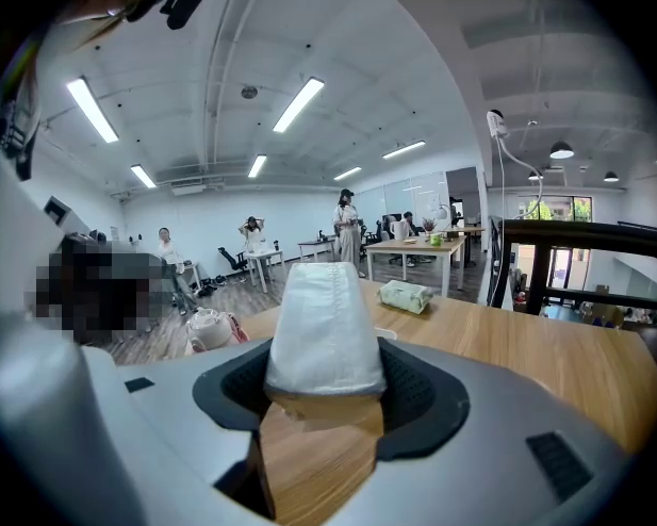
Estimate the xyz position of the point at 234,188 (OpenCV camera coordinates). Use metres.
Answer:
(-2.971, -2.354, 4.447)

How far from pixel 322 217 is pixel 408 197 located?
3140mm

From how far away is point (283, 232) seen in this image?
17.633 feet

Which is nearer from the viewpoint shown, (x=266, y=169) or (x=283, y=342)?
(x=283, y=342)

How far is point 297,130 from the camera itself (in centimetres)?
335.9

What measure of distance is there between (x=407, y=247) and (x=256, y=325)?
1.533 metres

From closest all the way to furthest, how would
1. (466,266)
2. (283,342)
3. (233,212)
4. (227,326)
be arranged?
1. (283,342)
2. (227,326)
3. (466,266)
4. (233,212)

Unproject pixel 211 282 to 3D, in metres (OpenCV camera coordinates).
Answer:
(-3.441, 0.580, 4.123)

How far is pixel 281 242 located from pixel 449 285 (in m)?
4.843

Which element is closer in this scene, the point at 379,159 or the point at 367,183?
the point at 379,159

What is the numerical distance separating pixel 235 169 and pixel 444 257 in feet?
18.184

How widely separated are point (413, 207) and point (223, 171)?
588.9 centimetres

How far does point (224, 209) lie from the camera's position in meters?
4.429

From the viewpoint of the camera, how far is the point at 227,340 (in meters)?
0.241

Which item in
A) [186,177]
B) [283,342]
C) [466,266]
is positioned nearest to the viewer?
[283,342]

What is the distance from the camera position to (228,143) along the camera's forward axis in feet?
10.084

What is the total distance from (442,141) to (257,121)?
4708mm

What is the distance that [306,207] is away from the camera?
5725 millimetres

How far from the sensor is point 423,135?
3.582m

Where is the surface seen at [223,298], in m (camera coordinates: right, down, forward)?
(-2.204, 0.748, 2.989)

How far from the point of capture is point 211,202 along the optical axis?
13.819 ft

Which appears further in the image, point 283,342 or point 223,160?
point 223,160

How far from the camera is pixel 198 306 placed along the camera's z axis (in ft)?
8.736
